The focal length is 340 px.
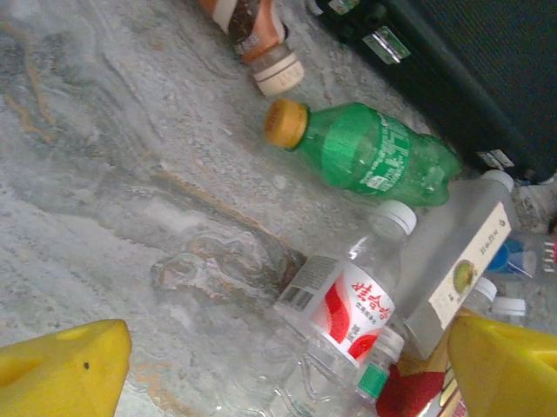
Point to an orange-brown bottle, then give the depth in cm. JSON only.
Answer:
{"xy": [252, 26], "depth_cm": 20.4}

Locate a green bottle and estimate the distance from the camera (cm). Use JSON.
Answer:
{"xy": [374, 156], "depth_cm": 22.1}

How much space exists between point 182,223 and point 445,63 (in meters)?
0.23

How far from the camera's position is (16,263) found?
17.8cm

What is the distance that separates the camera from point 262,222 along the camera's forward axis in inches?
9.78

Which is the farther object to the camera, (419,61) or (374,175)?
(419,61)

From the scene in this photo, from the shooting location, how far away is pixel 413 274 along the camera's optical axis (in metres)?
0.27

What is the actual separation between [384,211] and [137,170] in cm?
17.6

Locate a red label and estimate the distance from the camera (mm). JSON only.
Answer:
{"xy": [339, 304], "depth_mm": 209}

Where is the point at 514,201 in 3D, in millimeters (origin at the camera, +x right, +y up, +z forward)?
(288, 10, 420)

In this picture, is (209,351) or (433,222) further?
(433,222)

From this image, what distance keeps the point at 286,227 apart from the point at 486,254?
0.17 m

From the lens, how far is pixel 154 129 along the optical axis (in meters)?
0.21

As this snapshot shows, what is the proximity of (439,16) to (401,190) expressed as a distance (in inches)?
5.08

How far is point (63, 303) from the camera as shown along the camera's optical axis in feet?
0.62

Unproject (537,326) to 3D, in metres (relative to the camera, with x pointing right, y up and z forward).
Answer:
(0.342, -0.158, 0.453)

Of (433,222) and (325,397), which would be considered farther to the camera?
(433,222)

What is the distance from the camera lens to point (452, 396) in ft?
0.85

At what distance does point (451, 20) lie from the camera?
9.88 inches

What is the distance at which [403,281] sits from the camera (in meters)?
0.27
